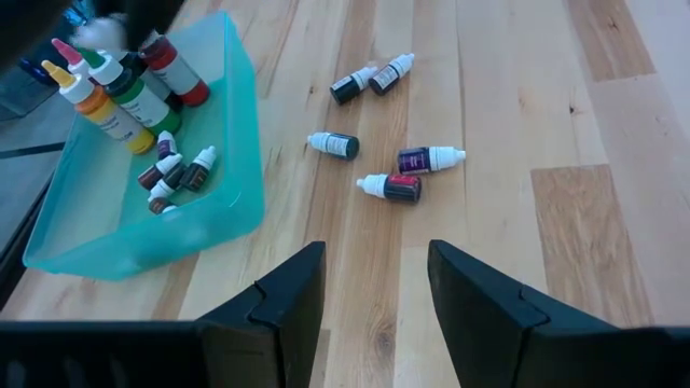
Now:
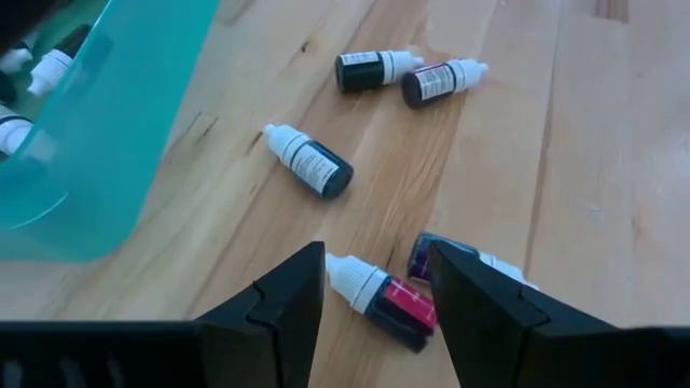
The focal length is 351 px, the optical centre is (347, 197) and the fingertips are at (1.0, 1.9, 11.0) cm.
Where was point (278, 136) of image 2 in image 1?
[315, 139]
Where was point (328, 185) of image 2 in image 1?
[347, 150]
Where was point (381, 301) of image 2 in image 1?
[388, 185]
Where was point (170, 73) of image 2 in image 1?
[251, 134]
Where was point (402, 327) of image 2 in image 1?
[401, 192]
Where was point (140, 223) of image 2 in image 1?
[267, 208]
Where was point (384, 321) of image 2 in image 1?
[394, 195]
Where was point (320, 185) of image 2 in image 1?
[344, 151]
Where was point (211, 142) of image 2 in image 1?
[283, 160]
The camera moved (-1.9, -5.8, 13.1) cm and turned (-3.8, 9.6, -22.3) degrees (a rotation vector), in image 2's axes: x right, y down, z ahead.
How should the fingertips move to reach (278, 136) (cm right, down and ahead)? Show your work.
In image 1: (315, 139)
Lens distortion: small
Without the rotation = (315, 139) rotated by (3.8, -9.6, 22.3) degrees = (285, 94)
Parallax in y = 94 − 136 = -42 px
Pixels from centre = 94 − 197 = -103 px
Depth = (focal length × move down − pixels from centre × move ahead) / parallax = (351 × (-5.8) − (-103) × 13.1) / (-42) = (-2035.8 − (-1349.3)) / (-42) = -686.5 / (-42) = 16.3 cm
Right of the camera = (x − centre x) × depth / focal length = (278 − 347) × 16.3 / 351 = -3.2 cm
Down from the camera = (y − centre y) × depth / focal length = (136 − 197) × 16.3 / 351 = -2.8 cm
Offset = (right, down, depth) − fingertips = (-3.2, -2.8, 16.3) − (1.0, 1.9, 11.0) = (-4.2, -4.7, 5.3) cm
Between the fingers? no
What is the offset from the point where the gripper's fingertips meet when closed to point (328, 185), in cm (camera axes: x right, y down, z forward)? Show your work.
In image 1: (347, 150)
Lens distortion: small
Without the rotation = (347, 150) rotated by (3.8, -9.6, 22.3) degrees = (312, 118)
Parallax in y = 118 − 185 = -67 px
Pixels from centre = 118 − 197 = -79 px
Depth = (focal length × move down − pixels from centre × move ahead) / parallax = (351 × (-5.8) − (-79) × 13.1) / (-67) = (-2035.8 − (-1034.9)) / (-67) = -1000.9 / (-67) = 14.9 cm
Right of the camera = (x − centre x) × depth / focal length = (328 − 347) × 14.9 / 351 = -0.8 cm
Down from the camera = (y − centre y) × depth / focal length = (185 − 197) × 14.9 / 351 = -0.5 cm
Offset = (right, down, depth) − fingertips = (-0.8, -0.5, 14.9) − (1.0, 1.9, 11.0) = (-1.8, -2.4, 3.9) cm
Between the fingers? no
